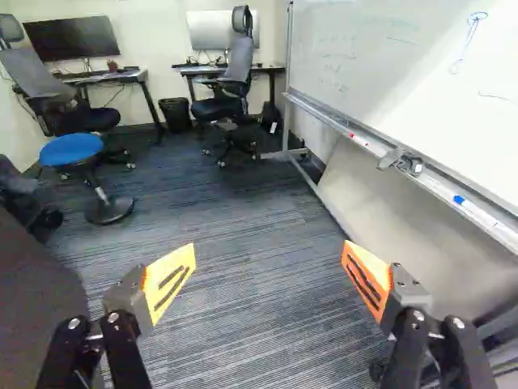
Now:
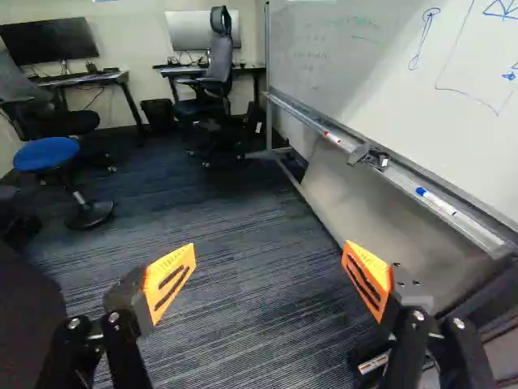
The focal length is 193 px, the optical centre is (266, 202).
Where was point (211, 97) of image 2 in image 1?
[229, 97]
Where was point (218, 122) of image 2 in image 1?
[235, 122]
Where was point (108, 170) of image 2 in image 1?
[127, 167]
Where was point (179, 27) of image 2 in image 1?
[199, 26]
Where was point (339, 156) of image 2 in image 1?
[361, 160]
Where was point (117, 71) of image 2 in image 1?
[137, 70]
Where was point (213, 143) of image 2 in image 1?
[229, 142]
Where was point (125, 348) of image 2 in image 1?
on the gripper
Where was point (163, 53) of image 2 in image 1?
[182, 52]
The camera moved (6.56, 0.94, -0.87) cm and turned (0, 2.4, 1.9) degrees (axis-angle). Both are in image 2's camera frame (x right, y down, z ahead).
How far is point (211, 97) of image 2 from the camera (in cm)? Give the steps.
In image 1: (229, 97)
Lens distortion: small
Corrected for the turn = (229, 97) rotated by (0, -2.4, -1.9) degrees = (217, 97)
Shift in x = 217 - 211 = 6 px, too small to triangulate
Depth by eye ≈ 198.3 cm
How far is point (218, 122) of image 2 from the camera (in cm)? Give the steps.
In image 1: (235, 122)
Lens distortion: small
Corrected for the turn = (235, 122) rotated by (0, -2.4, -1.9) degrees = (224, 123)
Shift in x = 224 - 218 = 6 px, too small to triangulate
Depth by eye ≈ 191.3 cm
